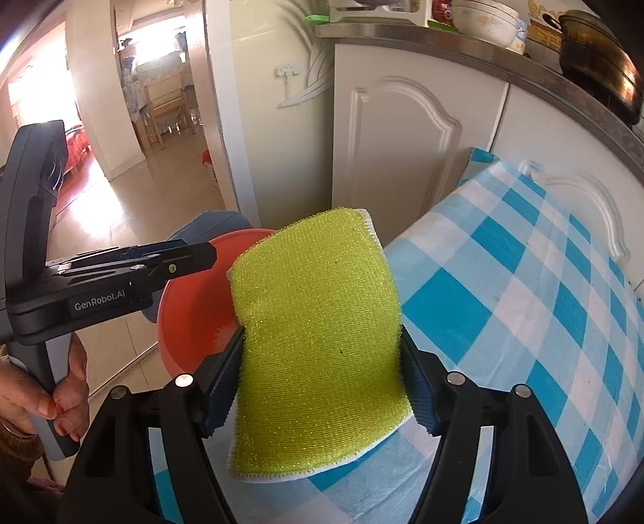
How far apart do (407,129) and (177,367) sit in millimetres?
555

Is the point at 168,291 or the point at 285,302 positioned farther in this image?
the point at 168,291

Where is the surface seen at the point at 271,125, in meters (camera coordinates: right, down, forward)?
(-0.138, -0.373, 0.568)

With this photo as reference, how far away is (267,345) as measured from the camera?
0.10 meters

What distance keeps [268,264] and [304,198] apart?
753 mm

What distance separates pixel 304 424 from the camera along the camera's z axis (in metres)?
0.08

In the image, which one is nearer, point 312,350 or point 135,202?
point 312,350

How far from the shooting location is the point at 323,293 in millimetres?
108

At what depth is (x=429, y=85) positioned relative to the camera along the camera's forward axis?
0.34 meters

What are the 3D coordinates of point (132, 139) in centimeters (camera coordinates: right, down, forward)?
(-174.1, -116.3, 152.4)

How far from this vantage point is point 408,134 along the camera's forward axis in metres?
0.45

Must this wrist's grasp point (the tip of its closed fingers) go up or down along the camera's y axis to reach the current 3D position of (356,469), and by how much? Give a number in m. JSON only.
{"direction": "down", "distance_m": 0.072}

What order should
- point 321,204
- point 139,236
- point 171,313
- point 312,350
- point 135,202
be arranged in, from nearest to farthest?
point 312,350 < point 171,313 < point 321,204 < point 139,236 < point 135,202

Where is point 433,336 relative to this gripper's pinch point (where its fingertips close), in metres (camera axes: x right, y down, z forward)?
(0.071, 0.009, 0.017)

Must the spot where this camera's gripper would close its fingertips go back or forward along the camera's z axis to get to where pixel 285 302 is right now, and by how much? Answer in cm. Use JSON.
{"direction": "back", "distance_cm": 2.0}

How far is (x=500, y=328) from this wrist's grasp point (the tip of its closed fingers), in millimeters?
133

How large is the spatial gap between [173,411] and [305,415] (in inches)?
1.95

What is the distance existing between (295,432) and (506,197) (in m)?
0.34

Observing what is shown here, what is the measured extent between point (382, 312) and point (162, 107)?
256.2 cm

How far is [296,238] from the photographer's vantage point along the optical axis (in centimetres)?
12.8

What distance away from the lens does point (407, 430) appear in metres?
0.11

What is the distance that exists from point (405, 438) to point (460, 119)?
0.47 meters

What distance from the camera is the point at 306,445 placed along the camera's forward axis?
76 mm

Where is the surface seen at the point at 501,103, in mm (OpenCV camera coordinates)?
(291, -268, 259)

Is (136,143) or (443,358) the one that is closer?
(443,358)

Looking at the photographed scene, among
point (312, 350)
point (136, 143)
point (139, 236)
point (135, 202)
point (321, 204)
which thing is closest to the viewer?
point (312, 350)

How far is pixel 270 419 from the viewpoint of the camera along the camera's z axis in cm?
8.2
